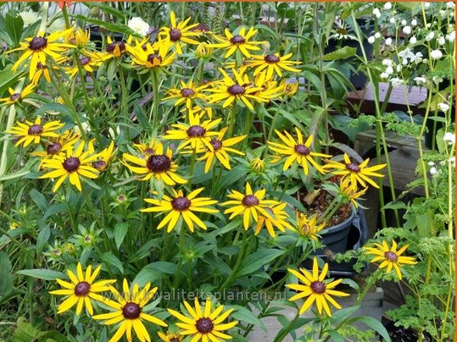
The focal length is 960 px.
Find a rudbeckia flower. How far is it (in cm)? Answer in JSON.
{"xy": [315, 289], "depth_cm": 87.8}
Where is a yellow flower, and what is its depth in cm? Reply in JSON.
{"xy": [181, 209], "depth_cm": 83.8}
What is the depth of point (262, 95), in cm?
91.6
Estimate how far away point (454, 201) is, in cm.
105.5
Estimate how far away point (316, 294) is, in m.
0.88
